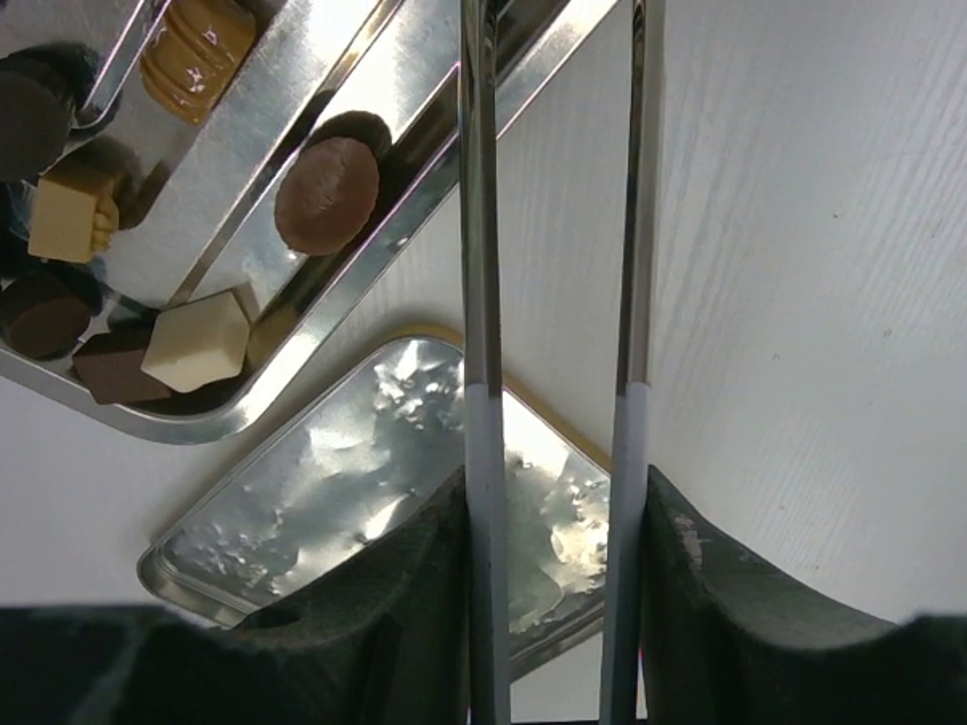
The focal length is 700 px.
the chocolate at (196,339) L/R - left
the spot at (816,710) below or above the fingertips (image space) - below
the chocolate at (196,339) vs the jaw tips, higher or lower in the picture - higher
